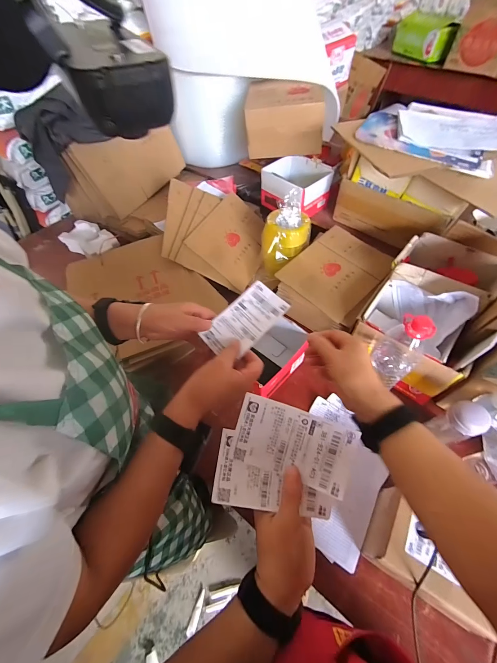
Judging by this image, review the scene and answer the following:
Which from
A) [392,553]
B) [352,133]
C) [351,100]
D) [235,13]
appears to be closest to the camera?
[392,553]

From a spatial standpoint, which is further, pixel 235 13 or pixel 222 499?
pixel 235 13

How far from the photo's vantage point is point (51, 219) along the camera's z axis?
1219mm

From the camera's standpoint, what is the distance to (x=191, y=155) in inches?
48.12

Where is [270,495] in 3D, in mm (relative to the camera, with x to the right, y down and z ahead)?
(24, 180, 301)

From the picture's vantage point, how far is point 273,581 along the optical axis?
0.872 feet

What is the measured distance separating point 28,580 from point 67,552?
3.4cm

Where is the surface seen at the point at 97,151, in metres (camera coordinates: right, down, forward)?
(-0.526, -0.625, 0.953)

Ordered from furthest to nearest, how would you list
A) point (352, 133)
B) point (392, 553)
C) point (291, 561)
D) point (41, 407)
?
point (352, 133) → point (392, 553) → point (291, 561) → point (41, 407)

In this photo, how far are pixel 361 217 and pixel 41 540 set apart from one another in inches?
40.60

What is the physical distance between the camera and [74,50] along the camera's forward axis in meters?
0.136

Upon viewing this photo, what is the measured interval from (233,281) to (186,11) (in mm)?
937

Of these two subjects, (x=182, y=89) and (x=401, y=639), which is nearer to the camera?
(x=401, y=639)

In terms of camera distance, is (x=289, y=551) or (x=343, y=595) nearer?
(x=289, y=551)

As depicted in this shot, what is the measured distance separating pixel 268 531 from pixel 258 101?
3.754 feet

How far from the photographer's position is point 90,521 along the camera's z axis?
0.279 m

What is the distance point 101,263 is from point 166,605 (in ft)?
3.929

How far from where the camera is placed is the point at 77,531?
10.73 inches

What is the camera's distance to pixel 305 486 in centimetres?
30.3

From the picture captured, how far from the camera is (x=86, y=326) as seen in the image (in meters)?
0.316

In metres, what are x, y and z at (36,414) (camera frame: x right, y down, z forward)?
(-0.153, 0.060, 0.197)

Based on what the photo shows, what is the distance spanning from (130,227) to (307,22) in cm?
96.3

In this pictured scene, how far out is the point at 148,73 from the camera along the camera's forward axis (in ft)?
0.435
